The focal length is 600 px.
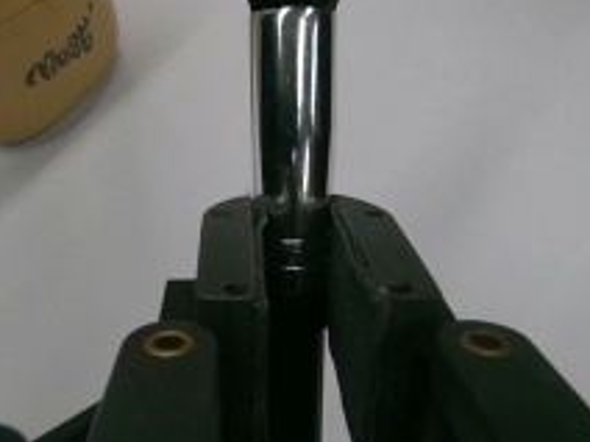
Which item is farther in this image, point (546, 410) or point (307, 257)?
point (307, 257)

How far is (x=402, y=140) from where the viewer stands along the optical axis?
244 millimetres

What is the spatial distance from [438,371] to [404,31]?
23.0 centimetres

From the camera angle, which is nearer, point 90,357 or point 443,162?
point 90,357

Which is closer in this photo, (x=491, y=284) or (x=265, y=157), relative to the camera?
(x=265, y=157)

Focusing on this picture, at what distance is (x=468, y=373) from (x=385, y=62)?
218 millimetres

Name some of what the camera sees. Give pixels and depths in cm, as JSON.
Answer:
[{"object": "makeup brush", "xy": [293, 118], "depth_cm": 8.5}]

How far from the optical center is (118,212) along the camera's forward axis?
22.5 centimetres

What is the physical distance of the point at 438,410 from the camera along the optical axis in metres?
0.067

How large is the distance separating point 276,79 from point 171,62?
18.9cm

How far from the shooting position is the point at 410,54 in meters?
0.264

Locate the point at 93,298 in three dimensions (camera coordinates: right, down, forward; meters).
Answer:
(-0.072, 0.028, 0.209)

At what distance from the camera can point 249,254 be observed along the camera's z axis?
77mm

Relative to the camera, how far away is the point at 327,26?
8.4 centimetres

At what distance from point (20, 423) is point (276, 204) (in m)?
0.151

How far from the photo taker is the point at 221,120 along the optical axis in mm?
246

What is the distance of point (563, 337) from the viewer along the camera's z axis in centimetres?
21.0

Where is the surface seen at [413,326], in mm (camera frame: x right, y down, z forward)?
(13, 12, 69)
